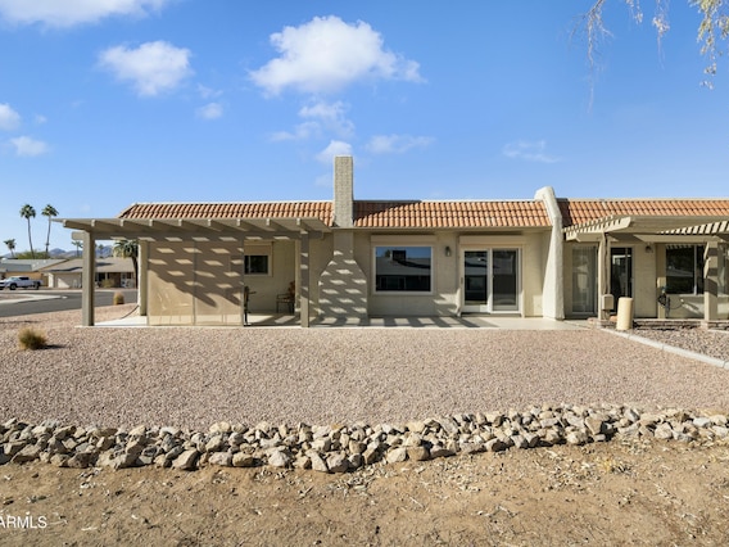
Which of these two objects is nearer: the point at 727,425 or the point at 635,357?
the point at 727,425

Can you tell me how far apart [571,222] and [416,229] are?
16.7 ft

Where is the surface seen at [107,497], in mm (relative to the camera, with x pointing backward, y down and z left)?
(-4295, 2128, 2445)

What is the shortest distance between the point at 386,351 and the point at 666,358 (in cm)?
540

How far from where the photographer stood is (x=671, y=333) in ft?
37.0

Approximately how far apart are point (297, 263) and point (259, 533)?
1215cm

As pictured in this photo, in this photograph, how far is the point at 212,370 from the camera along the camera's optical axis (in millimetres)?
8000

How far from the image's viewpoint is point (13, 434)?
218 inches

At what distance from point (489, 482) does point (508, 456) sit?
25.2 inches

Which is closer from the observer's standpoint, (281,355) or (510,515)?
(510,515)

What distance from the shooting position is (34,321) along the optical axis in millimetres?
14725

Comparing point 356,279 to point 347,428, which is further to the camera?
point 356,279

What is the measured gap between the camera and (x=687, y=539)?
3.48 metres

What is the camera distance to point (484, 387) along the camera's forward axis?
278 inches

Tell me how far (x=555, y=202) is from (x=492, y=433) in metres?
11.2

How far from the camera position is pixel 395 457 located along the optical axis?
4.88m

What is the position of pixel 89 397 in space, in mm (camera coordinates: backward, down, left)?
(-6883, 1885, 4190)

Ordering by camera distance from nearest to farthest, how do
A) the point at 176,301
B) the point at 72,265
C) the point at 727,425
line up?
1. the point at 727,425
2. the point at 176,301
3. the point at 72,265

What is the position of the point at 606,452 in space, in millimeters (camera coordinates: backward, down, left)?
(-4993, 1990, -2688)

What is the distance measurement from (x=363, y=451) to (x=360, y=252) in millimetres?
10548

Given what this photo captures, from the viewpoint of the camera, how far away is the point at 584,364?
27.1 ft

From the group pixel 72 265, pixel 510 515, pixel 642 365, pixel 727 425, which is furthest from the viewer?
pixel 72 265

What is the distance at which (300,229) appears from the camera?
1251 centimetres
